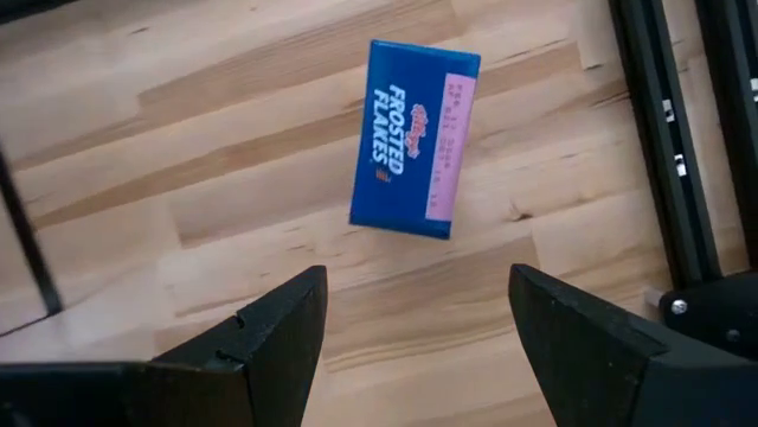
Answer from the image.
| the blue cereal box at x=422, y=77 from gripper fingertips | 7.7 cm |
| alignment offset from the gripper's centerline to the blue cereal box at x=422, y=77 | right by 0.2 cm and up by 5.3 cm |
